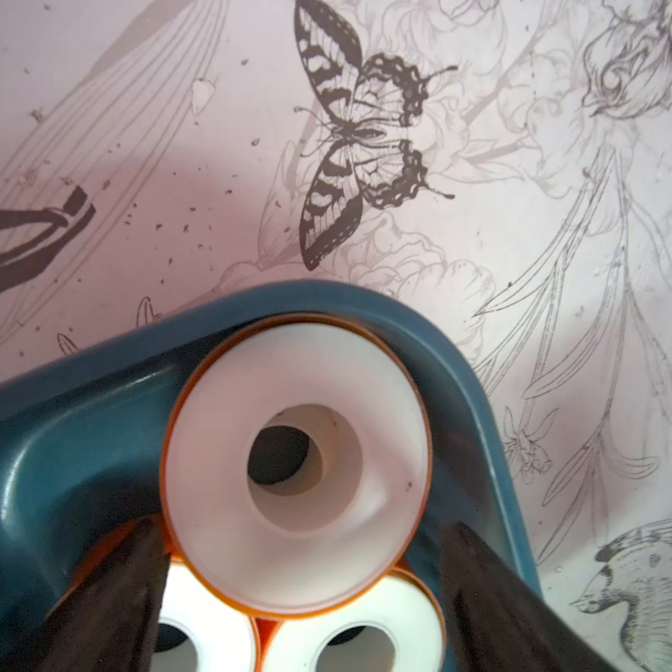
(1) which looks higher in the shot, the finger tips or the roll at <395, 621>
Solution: the finger tips
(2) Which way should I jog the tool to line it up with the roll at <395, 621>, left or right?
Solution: right
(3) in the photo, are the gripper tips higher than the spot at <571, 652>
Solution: yes
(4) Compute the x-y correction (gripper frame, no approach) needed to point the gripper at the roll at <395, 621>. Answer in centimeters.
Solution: 3.2 to the right, 5.7 down
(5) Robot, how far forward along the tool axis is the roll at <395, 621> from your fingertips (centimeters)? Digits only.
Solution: 1.2
